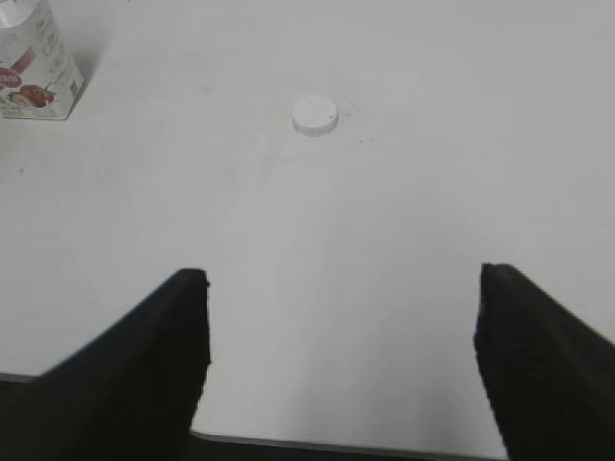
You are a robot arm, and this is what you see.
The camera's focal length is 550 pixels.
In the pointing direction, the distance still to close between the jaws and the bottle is 329 millimetres.
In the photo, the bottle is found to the left of the gripper.
